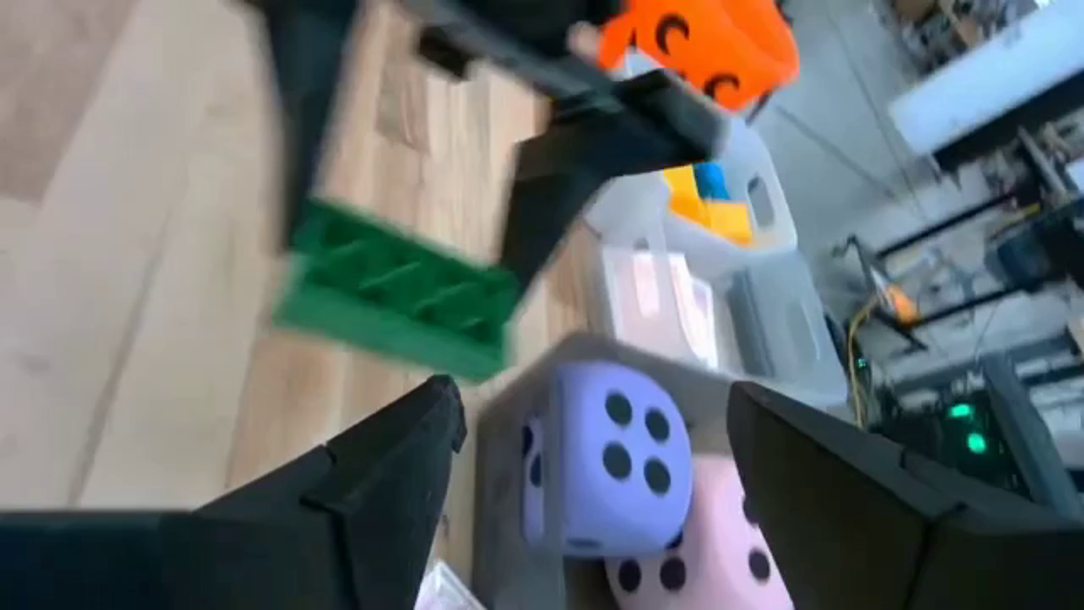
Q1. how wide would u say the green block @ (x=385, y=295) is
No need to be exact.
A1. 33 millimeters.

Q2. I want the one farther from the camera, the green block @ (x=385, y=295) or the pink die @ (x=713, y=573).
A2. The pink die.

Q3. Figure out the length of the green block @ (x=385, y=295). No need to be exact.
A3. 60 millimeters.

